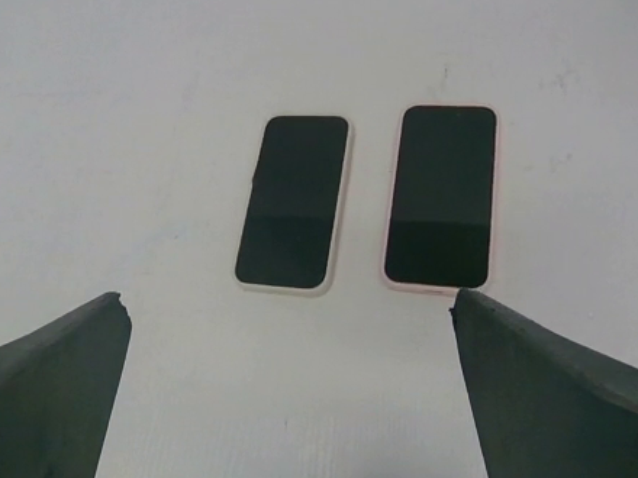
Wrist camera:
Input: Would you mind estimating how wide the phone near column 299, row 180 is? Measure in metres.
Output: 0.072 metres
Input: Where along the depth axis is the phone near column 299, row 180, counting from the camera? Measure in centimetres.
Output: 44.0 centimetres
